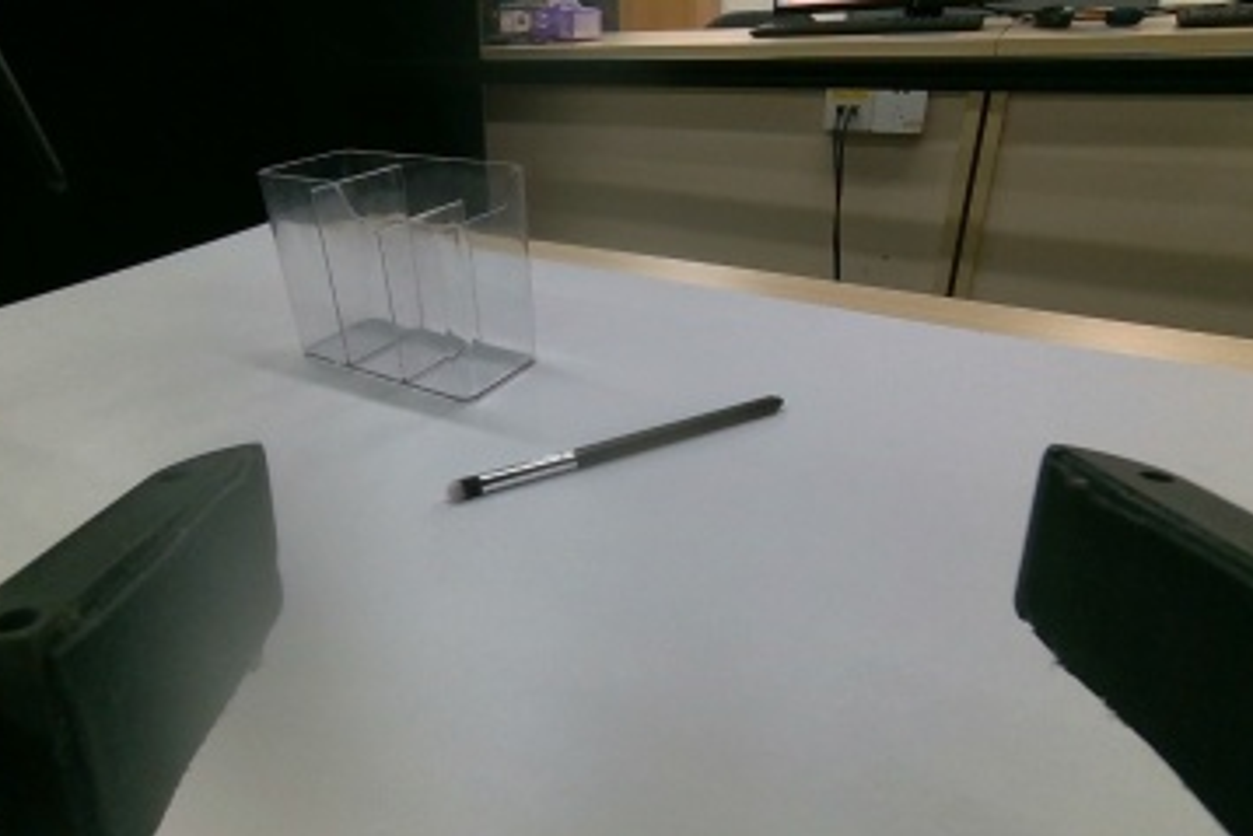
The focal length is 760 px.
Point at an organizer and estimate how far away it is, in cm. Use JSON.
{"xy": [404, 271], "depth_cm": 34.4}
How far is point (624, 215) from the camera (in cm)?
170.1
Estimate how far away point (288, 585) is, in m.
0.257
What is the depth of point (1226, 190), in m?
1.173
